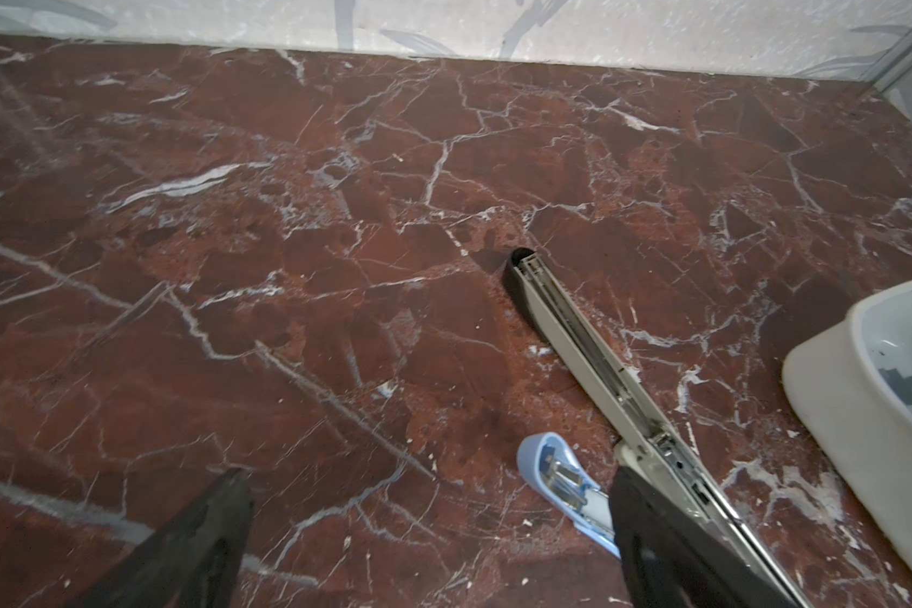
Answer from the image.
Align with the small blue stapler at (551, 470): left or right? The small blue stapler at (551, 470)? right.
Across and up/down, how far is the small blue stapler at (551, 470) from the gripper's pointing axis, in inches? Shift 2.6 inches to the right and 3.1 inches down.
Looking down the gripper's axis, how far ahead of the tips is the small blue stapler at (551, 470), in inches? Around 2.6 inches to go.
